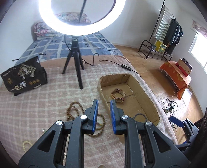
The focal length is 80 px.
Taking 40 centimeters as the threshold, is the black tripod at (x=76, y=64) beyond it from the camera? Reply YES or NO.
NO
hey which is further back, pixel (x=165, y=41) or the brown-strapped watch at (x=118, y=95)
pixel (x=165, y=41)
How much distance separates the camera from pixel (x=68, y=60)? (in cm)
31.2 centimeters
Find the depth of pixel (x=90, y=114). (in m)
0.085 meters
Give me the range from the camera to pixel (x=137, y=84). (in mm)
338 millimeters
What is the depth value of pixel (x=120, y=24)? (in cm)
134.0 centimeters
